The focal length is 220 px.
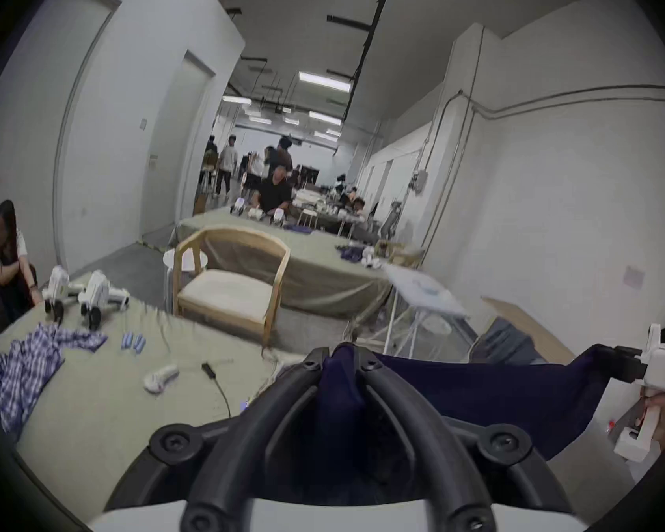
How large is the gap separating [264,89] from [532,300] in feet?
27.38

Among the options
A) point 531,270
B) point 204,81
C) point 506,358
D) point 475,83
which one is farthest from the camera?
point 475,83

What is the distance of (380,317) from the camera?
2.10 metres

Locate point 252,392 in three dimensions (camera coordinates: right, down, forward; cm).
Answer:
(-25.2, 39.4, 60.1)

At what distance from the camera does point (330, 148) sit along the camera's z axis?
251.71 inches

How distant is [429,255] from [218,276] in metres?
3.29

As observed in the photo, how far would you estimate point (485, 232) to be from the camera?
257.2 centimetres

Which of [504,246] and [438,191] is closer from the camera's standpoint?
[504,246]

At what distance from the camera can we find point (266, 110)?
579.3cm

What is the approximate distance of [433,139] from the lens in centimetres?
335.1

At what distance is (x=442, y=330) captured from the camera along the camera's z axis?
143.6 cm

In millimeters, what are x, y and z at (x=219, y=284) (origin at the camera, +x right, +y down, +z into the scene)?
(-624, 105, 1139)

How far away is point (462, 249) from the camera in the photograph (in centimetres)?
299.9

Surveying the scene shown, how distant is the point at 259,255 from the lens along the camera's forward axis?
5.700 ft

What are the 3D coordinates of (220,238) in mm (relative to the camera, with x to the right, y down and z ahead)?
(-672, -160, 1242)

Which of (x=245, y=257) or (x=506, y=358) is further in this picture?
(x=245, y=257)

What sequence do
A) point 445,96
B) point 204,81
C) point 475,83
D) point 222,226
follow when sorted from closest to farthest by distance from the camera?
point 222,226 < point 204,81 < point 475,83 < point 445,96

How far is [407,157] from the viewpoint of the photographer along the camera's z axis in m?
4.45

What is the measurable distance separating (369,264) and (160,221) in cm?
281.8

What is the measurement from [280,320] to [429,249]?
277.6 centimetres

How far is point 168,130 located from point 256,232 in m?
2.21

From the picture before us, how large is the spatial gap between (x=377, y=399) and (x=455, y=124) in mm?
4044

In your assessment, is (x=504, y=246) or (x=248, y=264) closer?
(x=248, y=264)
